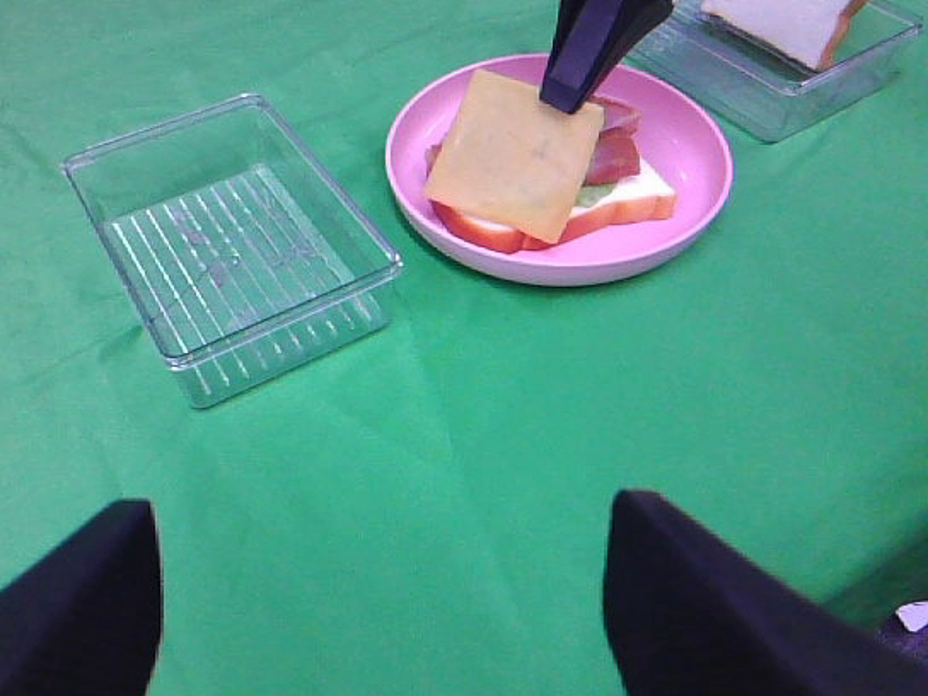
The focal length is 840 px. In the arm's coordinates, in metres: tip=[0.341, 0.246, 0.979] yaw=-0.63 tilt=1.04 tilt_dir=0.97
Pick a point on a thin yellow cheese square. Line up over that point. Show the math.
Thin yellow cheese square: pixel (512, 161)
Going straight down, the gripper lands: below the picture
Offset right in the picture ≈ 0.073 m
Offset up in the picture ≈ 0.344 m
Picture right, in the arm's axes = (cos(yaw), sin(yaw)) = (cos(-0.63), sin(-0.63)) = (0.808, -0.589)
Picture up, in the arm's axes = (-sin(yaw), cos(yaw)) = (0.589, 0.808)
Move = offset right * picture right + offset up * picture up = 0.073 * (0.808, -0.589) + 0.344 * (0.589, 0.808) = (0.262, 0.235) m
Target = tip + move = (0.341, 0.246) + (0.262, 0.235) = (0.603, 0.481) m
Distance to move = sqrt(0.262^2 + 0.235^2) = 0.352 m
Lined up before moving (within 0.02 m)? 0.352 >= 0.02, so no
